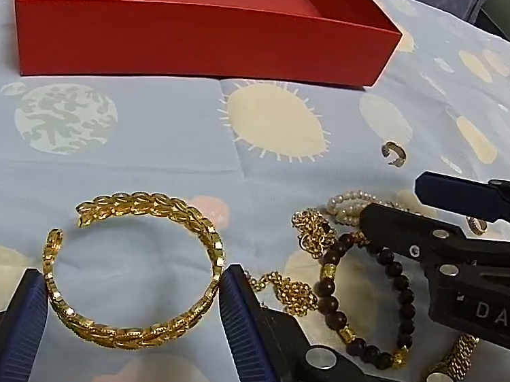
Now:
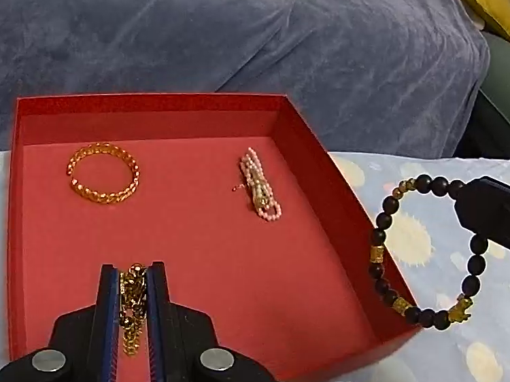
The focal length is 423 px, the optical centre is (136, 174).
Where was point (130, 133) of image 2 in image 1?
out of view
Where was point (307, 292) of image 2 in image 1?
hidden
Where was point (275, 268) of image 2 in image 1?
[262, 8]
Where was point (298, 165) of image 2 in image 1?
out of view
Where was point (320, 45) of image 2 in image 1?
out of view
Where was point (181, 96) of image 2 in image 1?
out of view
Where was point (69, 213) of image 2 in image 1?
out of view
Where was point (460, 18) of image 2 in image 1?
out of view
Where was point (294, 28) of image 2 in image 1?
out of view
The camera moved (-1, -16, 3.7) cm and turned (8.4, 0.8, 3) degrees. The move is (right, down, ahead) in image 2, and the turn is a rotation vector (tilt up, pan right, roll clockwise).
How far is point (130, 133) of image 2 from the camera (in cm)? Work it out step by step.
In image 1: out of view, so can't triangulate
Estimated depth ≈ 36.4 cm
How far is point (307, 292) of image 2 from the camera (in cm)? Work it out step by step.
In image 1: hidden, so can't triangulate
Estimated depth ≈ 27.7 cm
